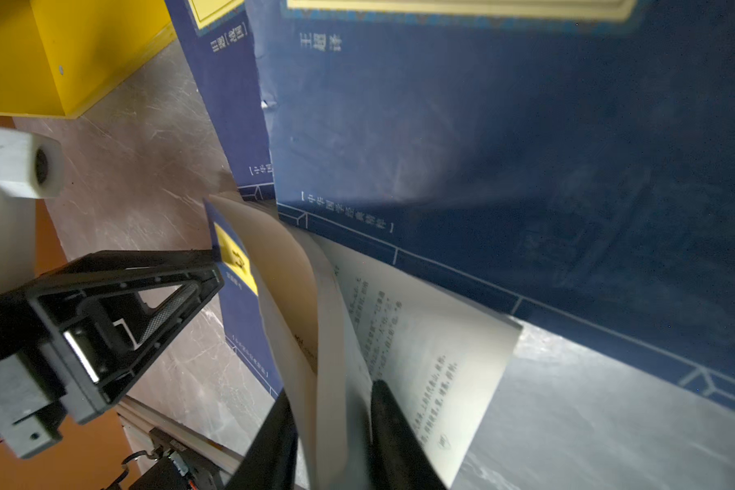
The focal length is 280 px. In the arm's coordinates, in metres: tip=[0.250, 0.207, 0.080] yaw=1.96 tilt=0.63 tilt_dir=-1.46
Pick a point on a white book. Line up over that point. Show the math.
White book: pixel (447, 351)
Spot straight below the gripper: (382, 329)
Offset right in the image ≈ 0.028 m
Offset up in the image ≈ 0.000 m
Image right, in the arm's axes = (cos(yaw), sin(yaw)) = (cos(1.96), sin(1.96)) = (-0.379, 0.925)
Image up, in the arm's axes = (-sin(yaw), cos(yaw)) = (-0.925, -0.379)
Move = offset right × image right + offset up × image up = 0.028 × (-0.379, 0.925) + 0.000 × (-0.925, -0.379) = (-0.011, 0.026) m
Goal = tip + move = (0.250, 0.207) + (-0.011, 0.026) = (0.239, 0.233) m
Length of the move = √((-0.011)² + 0.026²) = 0.028 m
Lined up before the move (within 0.02 m)? 0.028 ≥ 0.02, so no
